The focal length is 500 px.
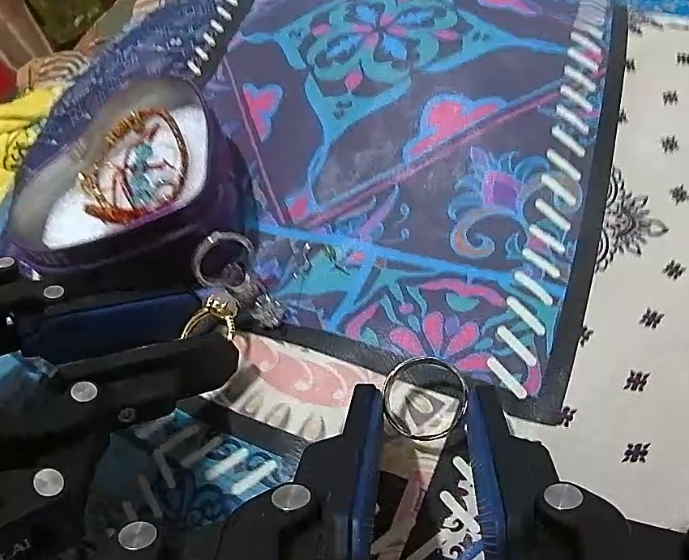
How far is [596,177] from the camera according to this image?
156mm

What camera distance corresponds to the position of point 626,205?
0.491 feet

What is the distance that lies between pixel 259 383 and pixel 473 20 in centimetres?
17.5

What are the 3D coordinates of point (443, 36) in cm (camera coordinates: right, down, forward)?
(4.0, -10.5, 19.4)

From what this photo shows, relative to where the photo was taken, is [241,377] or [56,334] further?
[241,377]

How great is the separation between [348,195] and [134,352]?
0.314 feet

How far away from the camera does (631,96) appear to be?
160 millimetres

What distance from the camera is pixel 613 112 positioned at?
16.1 cm

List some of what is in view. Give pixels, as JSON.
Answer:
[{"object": "plain silver ring", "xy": [425, 398]}]

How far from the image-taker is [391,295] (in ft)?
0.515

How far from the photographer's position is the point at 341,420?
136mm

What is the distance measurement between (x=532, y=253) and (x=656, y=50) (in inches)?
4.31

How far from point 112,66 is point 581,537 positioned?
334 millimetres

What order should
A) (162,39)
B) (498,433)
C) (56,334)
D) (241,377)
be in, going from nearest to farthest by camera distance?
(498,433), (56,334), (241,377), (162,39)

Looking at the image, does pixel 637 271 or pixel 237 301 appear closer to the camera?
pixel 637 271

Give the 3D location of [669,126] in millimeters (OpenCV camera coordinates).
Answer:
(119, -58, 151)

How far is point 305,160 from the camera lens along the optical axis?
0.196m

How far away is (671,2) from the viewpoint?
313 mm
